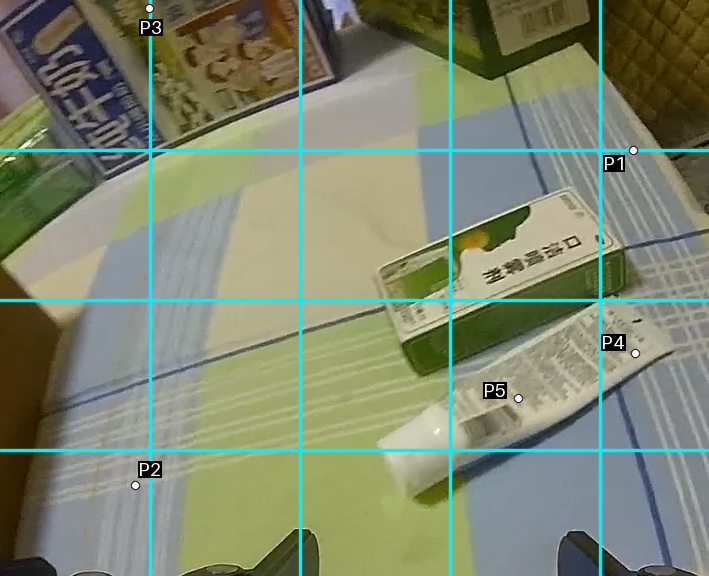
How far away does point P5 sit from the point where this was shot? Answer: 24.3 centimeters
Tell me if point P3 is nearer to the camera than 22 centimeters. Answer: no
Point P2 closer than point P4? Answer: no
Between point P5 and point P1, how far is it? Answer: 20.3 centimeters
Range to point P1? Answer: 34.6 centimeters
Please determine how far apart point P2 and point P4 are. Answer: 27.7 centimeters
